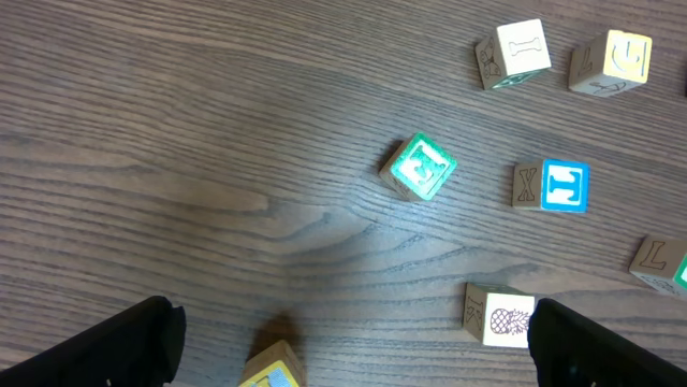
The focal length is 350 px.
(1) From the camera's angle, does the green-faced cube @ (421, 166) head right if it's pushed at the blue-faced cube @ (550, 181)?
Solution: yes
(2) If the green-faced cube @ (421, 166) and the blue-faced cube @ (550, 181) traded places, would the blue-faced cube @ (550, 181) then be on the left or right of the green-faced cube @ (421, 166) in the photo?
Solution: left
